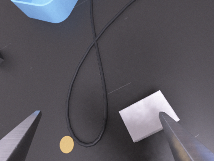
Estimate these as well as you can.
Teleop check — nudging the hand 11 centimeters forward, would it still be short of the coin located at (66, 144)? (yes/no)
no
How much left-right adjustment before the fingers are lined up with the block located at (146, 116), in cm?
right: 5.5 centimeters
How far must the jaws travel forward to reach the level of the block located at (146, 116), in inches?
2.0 inches
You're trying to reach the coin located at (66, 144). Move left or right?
left
